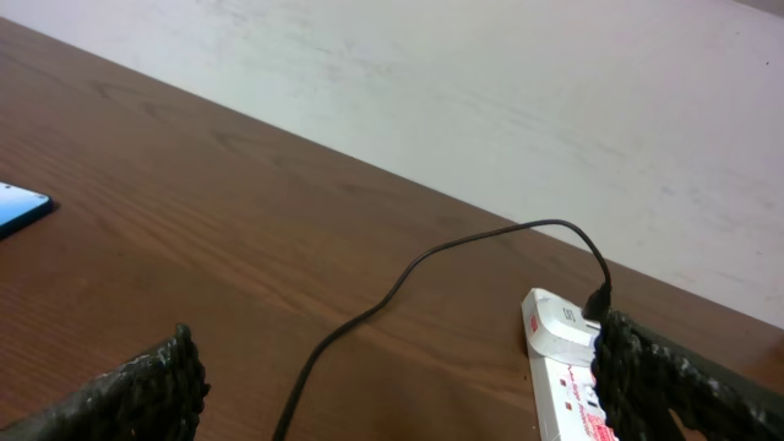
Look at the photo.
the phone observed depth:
0.316 m
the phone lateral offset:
Left by 0.292 m
